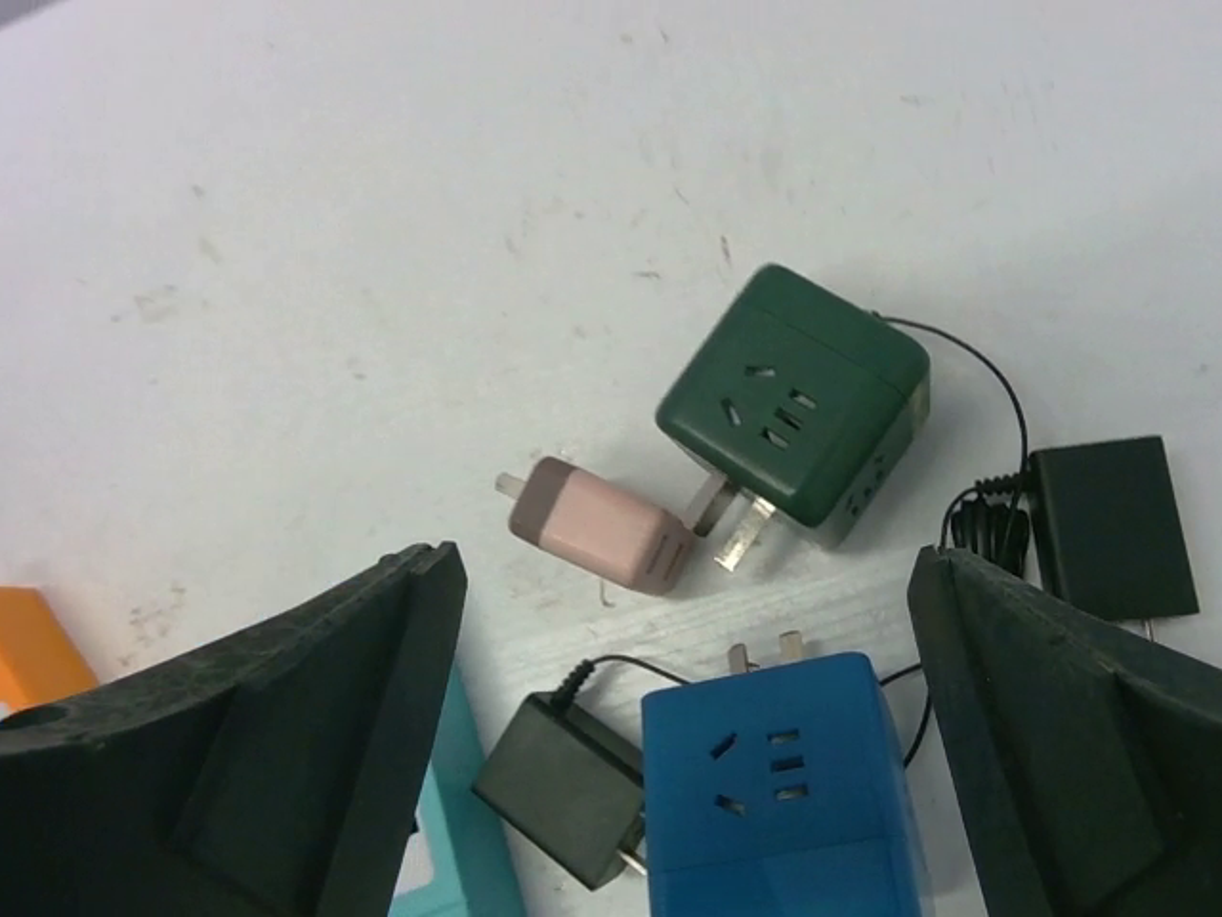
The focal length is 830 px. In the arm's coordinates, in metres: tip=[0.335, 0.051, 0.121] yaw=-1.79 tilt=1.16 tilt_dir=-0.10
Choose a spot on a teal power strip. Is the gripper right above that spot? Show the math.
Teal power strip: pixel (455, 879)
Spot straight below the gripper: (789, 613)
Error right in the picture ~ -0.093 m
Error up in the picture ~ -0.077 m
Picture right, in the arm's axes = (cos(yaw), sin(yaw)) = (cos(-1.79), sin(-1.79)) = (-0.217, -0.976)
Picture up, in the arm's axes = (-sin(yaw), cos(yaw)) = (0.976, -0.217)
Move = error right * picture right + error up * picture up = -0.093 * (-0.217, -0.976) + (-0.077) * (0.976, -0.217) = (-0.055, 0.107) m
New position = tip + move = (0.335, 0.051) + (-0.055, 0.107) = (0.280, 0.158) m
Length of the move = sqrt((-0.055)**2 + 0.107**2) = 0.120 m
Lined up (within 0.02 m)? 0.120 >= 0.02, so no
